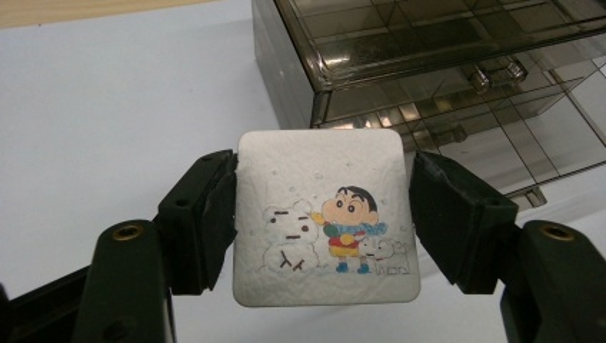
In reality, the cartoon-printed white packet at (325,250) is 5.1 cm wide.
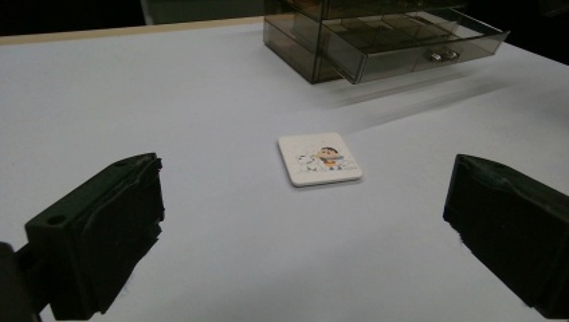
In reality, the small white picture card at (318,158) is 5.7 cm wide.
